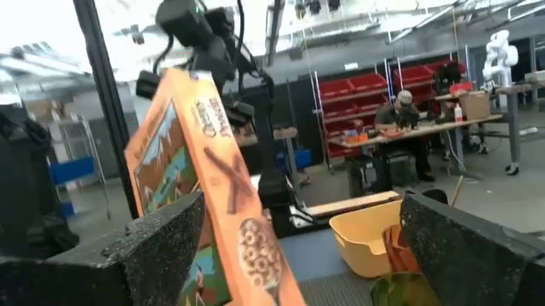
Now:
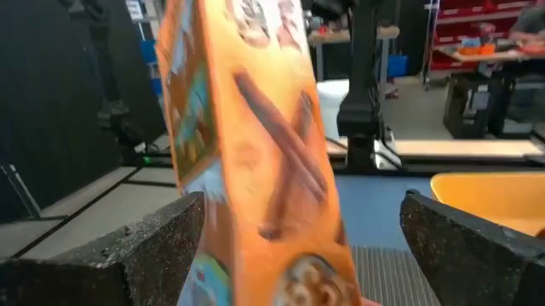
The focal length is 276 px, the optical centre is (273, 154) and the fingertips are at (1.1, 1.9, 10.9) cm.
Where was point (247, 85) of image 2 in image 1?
[210, 153]
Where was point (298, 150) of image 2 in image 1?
[239, 179]
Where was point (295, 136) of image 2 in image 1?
[236, 172]
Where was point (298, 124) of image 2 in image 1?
[236, 167]
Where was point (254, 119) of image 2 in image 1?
[216, 167]
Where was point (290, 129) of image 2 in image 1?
[233, 170]
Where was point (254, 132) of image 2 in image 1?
[216, 172]
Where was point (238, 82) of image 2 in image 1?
[205, 152]
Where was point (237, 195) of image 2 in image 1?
[215, 202]
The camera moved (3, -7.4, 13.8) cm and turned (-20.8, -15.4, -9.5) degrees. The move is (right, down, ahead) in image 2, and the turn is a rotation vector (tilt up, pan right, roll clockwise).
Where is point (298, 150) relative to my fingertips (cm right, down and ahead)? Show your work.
Same point in image 1: (239, 179)
Lens distortion: small
With the camera's turn undone = (239, 179) rotated by (20.8, 15.4, 9.5) degrees = (319, 77)
Parallax in y = 77 - 150 = -73 px
Pixels from centre = 77 - 154 = -77 px
Depth = (focal length * move down - pixels from centre * move ahead) / parallax = (276 * (-7.4) - (-77) * 13.8) / (-73) = (-2042.4 - (-1062.6)) / (-73) = -979.8 / (-73) = 13.4 cm
Right of the camera = (x - centre x) * depth / focal length = (298 - 273) * 13.4 / 276 = 1.2 cm
Down from the camera = (y - centre y) * depth / focal length = (150 - 154) * 13.4 / 276 = -0.2 cm
From the fingertips = (right, down, depth) - fingertips = (1.2, -0.2, 13.4) - (1.1, 1.9, 10.9) = (0.1, -2.1, 2.5) cm
Would the fingertips close on that exact spot? no
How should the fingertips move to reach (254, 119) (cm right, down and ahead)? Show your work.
Same point in image 1: (216, 167)
Lens distortion: small
With the camera's turn undone = (216, 167) rotated by (20.8, 15.4, 9.5) degrees = (298, 61)
Parallax in y = 61 - 119 = -58 px
Pixels from centre = 61 - 154 = -93 px
Depth = (focal length * move down - pixels from centre * move ahead) / parallax = (276 * (-7.4) - (-93) * 13.8) / (-58) = (-2042.4 - (-1283.4)) / (-58) = -759 / (-58) = 13.1 cm
Right of the camera = (x - centre x) * depth / focal length = (254 - 273) * 13.1 / 276 = -0.9 cm
Down from the camera = (y - centre y) * depth / focal length = (119 - 154) * 13.1 / 276 = -1.7 cm
From the fingertips = (right, down, depth) - fingertips = (-0.9, -1.7, 13.1) - (1.1, 1.9, 10.9) = (-2.0, -3.6, 2.2) cm
Would the fingertips close on that exact spot? no
